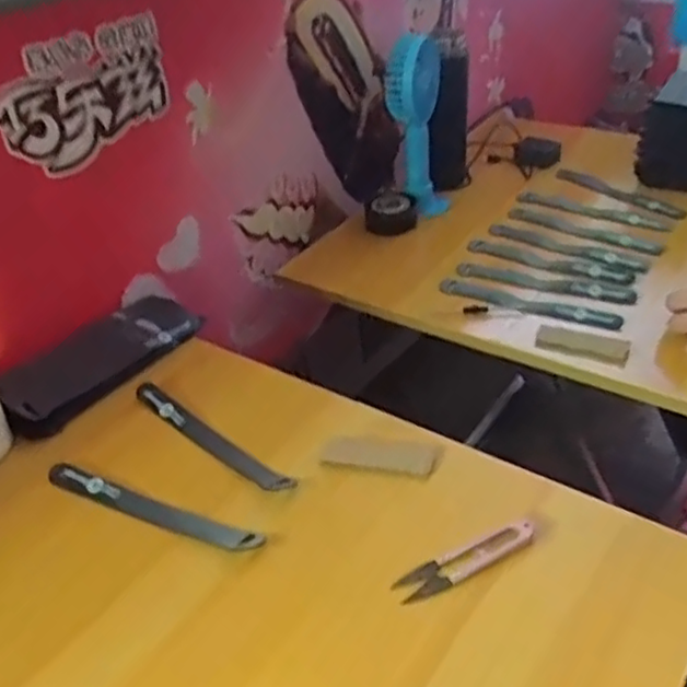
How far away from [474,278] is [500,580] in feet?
1.46

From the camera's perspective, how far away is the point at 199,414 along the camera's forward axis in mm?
642

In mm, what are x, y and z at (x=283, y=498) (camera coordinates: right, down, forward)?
(-44, 115, 543)

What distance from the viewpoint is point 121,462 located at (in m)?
0.60

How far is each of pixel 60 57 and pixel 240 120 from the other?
0.709ft

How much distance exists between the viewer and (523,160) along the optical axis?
1059 mm

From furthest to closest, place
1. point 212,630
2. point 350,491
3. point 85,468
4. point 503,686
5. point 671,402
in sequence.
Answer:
point 671,402 > point 85,468 > point 350,491 > point 212,630 > point 503,686

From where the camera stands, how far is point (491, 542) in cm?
49.3

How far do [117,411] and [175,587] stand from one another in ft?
0.65

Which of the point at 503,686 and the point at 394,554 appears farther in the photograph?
the point at 394,554

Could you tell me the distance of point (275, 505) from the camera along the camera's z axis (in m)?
0.54

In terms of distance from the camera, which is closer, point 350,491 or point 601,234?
point 350,491

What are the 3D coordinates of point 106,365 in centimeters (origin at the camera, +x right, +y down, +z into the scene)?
(-21.7, 2.1, 67.0)

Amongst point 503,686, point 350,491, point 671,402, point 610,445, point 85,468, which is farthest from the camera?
point 610,445

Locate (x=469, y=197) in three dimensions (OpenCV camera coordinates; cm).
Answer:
(17.3, -20.0, 100.9)

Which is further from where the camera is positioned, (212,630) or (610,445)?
(610,445)

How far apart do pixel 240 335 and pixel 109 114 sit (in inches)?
13.93

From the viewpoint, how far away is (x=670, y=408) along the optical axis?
2.224 feet

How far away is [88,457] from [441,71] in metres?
0.61

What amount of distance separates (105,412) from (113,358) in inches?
2.23

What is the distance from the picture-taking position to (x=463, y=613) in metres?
0.46

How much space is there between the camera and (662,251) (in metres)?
0.87

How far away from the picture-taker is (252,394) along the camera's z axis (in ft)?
2.15
